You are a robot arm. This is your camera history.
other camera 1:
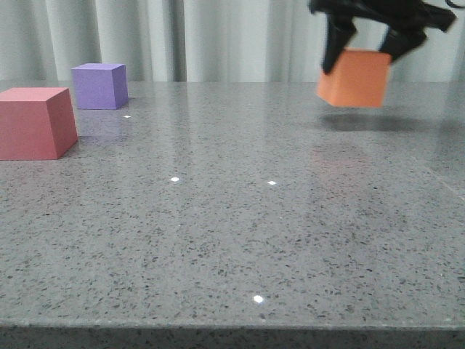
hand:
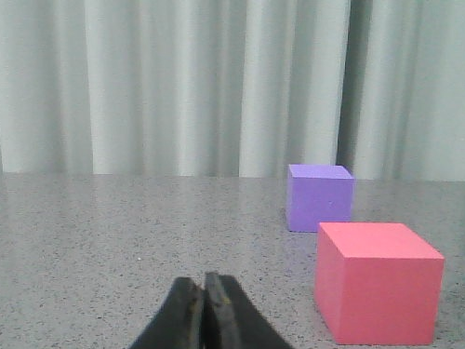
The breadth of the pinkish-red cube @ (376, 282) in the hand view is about 84 mm.
